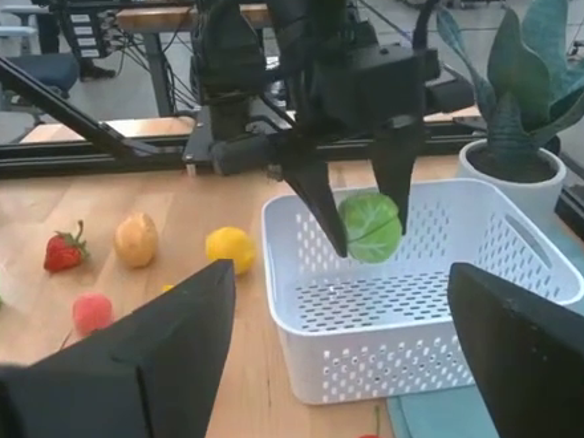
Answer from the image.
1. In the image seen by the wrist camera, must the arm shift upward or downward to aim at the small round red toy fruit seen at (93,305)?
It has to go down to point at the small round red toy fruit seen at (93,305).
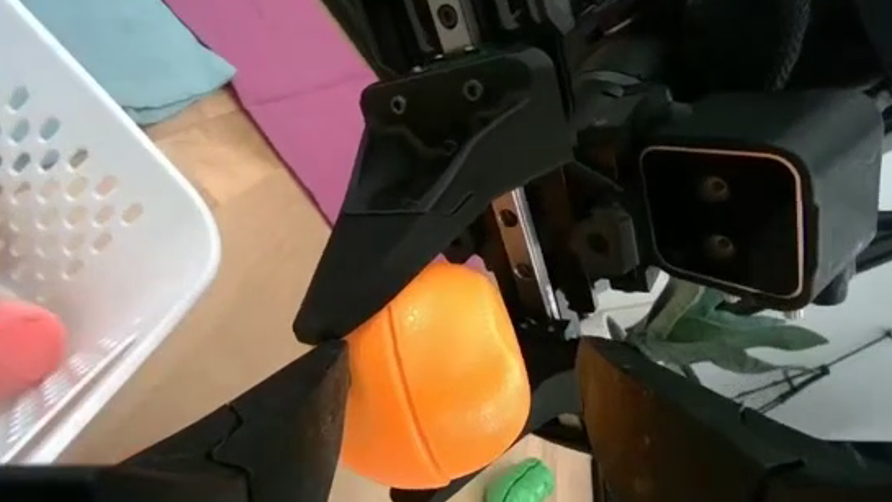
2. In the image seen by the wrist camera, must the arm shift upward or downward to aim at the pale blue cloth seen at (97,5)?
It has to go up to point at the pale blue cloth.
